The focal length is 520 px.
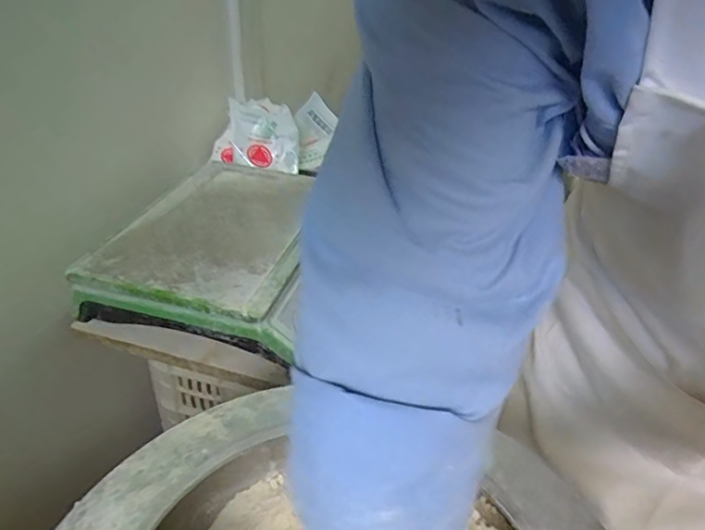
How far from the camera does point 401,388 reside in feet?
0.73

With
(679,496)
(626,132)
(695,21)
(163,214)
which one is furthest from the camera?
(163,214)

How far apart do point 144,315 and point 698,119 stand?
21.77 inches

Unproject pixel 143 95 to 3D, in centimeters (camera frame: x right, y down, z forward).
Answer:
(-30.2, -24.4, 74.5)

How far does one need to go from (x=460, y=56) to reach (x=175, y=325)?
0.48 meters

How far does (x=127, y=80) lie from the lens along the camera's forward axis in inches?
25.83

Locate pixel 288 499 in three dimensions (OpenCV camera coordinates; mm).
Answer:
(-54, 199, 437)

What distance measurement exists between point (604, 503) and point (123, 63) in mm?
717

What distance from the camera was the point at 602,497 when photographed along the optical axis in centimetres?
51.2

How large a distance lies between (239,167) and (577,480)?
0.62m

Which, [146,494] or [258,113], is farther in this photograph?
[258,113]

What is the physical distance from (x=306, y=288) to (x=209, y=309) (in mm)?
324

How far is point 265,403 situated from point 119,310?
290 mm

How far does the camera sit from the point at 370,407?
0.734 feet

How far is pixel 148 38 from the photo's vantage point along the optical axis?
2.136 ft

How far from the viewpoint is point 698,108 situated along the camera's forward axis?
6.70 inches

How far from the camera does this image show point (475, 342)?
0.23m

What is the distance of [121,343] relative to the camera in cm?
63.3

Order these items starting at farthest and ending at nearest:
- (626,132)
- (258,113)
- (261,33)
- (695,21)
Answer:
(261,33)
(258,113)
(626,132)
(695,21)

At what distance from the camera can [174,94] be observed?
33.13 inches

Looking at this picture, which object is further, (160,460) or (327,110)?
(327,110)

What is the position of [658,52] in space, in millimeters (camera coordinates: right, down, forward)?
(100, -70, 169)

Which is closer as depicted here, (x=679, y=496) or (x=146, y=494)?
(x=146, y=494)
